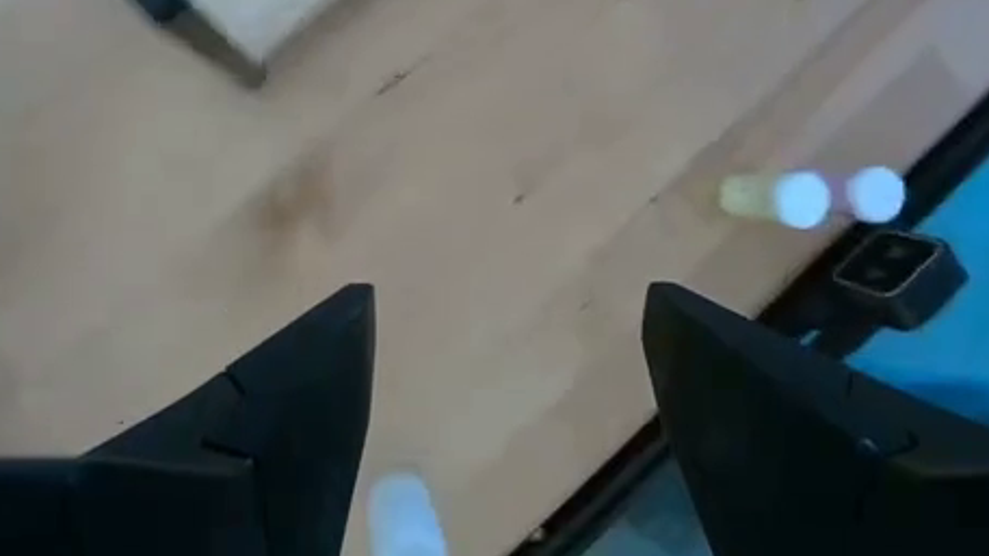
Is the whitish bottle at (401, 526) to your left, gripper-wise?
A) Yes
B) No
A
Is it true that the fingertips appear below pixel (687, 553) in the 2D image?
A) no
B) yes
A
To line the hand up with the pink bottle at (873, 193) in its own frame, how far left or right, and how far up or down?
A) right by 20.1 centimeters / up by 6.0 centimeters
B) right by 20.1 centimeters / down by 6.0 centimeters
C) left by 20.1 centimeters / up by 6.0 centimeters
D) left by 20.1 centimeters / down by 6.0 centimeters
B
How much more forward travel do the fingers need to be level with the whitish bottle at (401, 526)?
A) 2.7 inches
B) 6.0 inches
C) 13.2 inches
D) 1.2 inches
B
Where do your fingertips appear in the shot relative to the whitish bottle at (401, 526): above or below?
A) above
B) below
A
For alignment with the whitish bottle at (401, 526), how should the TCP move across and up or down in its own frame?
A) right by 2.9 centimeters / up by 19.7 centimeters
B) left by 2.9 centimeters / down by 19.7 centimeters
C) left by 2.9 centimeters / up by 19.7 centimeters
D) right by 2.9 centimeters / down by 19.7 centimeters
B
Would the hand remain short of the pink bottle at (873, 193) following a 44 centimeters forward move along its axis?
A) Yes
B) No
B
